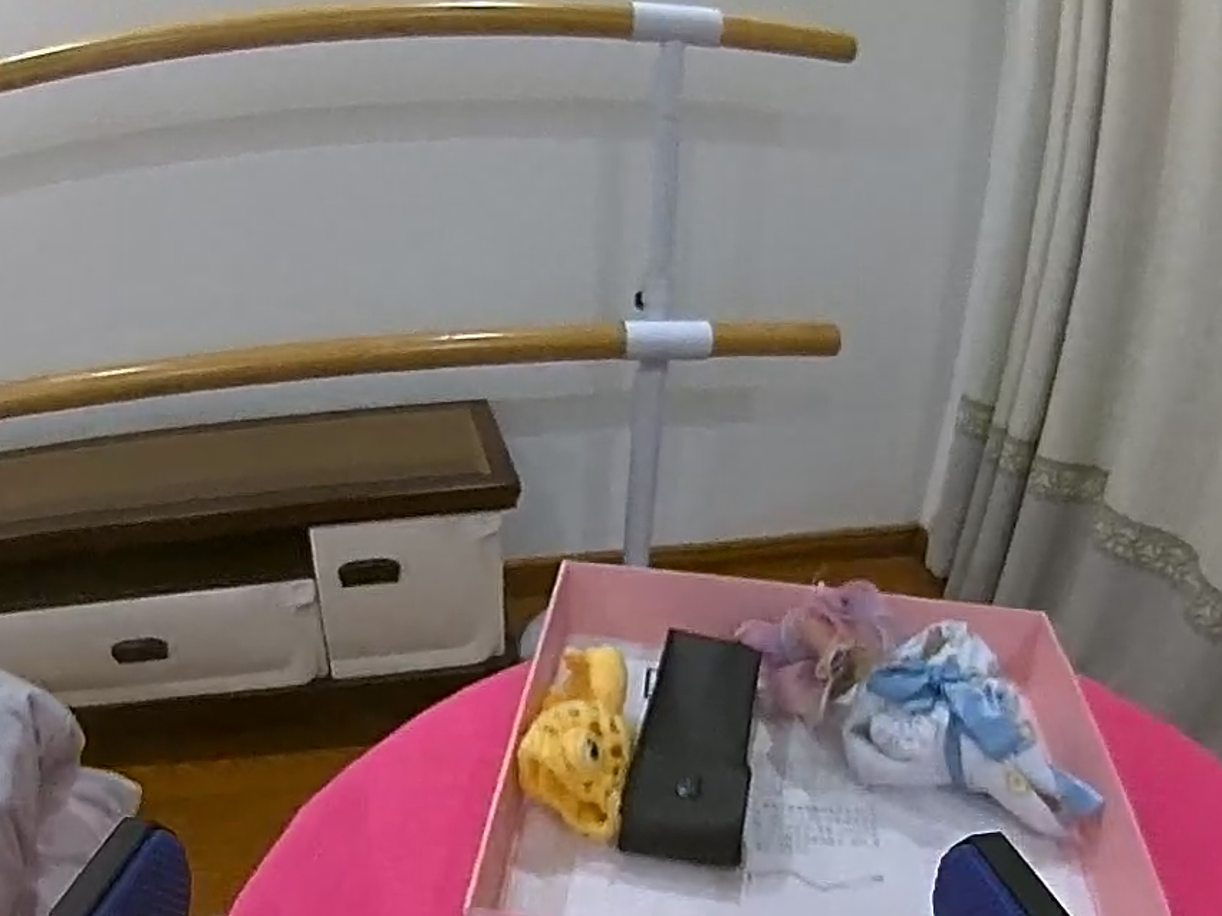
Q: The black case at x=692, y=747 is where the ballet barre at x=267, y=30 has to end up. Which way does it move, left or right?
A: right
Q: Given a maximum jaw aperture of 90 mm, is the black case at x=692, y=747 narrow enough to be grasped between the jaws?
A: yes
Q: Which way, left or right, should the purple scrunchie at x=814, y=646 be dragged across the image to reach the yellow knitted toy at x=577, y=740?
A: left
